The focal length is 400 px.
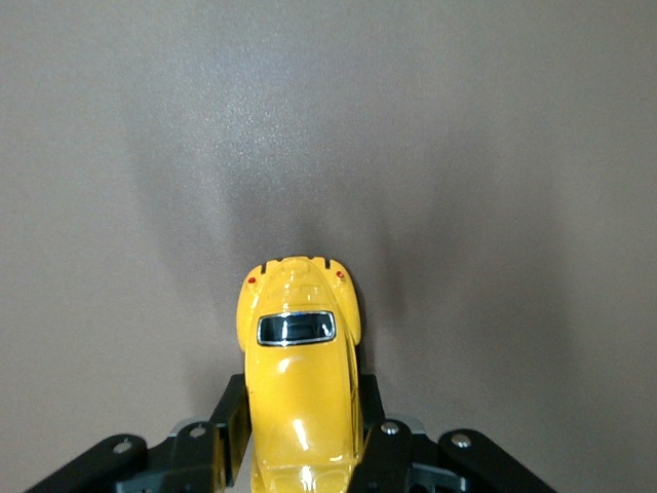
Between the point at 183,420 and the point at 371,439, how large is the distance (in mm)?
87

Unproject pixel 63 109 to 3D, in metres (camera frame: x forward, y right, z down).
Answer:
(0.154, -0.105, -0.054)

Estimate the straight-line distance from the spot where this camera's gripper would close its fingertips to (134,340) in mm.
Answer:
74

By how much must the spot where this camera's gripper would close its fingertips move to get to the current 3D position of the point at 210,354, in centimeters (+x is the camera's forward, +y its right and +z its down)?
(0.2, -3.9, -1.5)

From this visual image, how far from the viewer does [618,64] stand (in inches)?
6.00

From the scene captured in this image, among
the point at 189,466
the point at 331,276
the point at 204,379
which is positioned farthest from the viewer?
the point at 204,379

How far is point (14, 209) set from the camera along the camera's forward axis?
159 mm

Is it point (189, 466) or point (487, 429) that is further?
point (487, 429)

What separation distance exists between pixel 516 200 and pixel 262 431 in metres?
0.128

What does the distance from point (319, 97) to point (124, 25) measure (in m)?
0.079

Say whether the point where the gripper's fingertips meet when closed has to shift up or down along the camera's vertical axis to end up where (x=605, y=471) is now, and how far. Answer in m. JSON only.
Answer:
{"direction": "down", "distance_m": 0.038}

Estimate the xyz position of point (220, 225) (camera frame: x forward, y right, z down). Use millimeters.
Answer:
(160, -44, -9)

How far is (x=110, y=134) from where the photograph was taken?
0.155 m

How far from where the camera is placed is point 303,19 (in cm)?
15.0

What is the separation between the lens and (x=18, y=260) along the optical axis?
0.529ft

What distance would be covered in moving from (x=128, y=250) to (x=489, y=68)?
160mm

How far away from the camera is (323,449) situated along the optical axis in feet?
0.412

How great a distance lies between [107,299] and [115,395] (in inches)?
1.66

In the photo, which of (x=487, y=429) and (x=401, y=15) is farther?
(x=487, y=429)

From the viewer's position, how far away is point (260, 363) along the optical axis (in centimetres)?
13.0

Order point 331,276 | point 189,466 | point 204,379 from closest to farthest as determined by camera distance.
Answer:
1. point 189,466
2. point 331,276
3. point 204,379

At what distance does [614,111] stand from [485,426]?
139mm

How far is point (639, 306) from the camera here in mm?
164

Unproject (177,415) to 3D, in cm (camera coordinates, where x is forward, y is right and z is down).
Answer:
(16.9, -6.6, 7.2)

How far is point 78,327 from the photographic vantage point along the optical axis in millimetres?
165

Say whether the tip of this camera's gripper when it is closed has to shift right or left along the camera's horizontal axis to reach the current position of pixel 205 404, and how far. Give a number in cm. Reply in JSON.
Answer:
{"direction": "left", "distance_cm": 4.3}
